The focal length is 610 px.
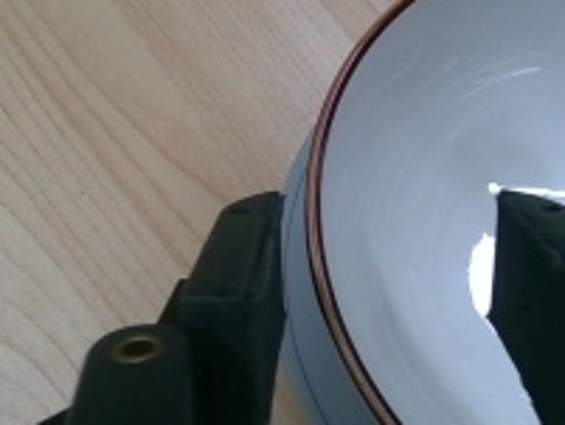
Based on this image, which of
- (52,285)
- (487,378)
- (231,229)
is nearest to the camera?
(231,229)

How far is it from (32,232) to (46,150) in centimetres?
2.5

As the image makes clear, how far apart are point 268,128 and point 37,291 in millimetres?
77

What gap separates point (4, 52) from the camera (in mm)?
194

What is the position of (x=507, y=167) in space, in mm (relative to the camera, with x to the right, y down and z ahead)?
(58, -12, 152)

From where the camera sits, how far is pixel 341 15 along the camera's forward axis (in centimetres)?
19.4

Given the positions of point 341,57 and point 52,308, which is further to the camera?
point 341,57

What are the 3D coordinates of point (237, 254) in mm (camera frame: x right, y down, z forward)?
(-6, 6, 82)

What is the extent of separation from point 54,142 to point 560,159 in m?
0.14

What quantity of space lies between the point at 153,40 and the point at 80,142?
1.54 inches

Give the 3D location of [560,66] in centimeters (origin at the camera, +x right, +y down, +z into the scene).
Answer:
(6.5, -3.4, 13.6)

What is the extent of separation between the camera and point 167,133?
0.18 meters

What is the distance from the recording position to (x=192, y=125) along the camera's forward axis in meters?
0.18

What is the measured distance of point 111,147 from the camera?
7.14 inches

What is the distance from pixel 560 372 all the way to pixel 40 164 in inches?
5.96

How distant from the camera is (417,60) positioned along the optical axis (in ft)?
0.40

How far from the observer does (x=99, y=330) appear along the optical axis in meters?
0.16

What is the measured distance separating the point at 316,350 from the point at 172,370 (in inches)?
3.55

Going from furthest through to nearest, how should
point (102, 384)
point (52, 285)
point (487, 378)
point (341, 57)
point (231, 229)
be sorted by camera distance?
point (341, 57), point (52, 285), point (487, 378), point (231, 229), point (102, 384)

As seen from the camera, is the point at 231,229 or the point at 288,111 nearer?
the point at 231,229

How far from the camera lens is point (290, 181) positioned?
172 mm

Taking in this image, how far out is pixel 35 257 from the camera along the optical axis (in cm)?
17.1

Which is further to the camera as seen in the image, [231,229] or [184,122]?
[184,122]
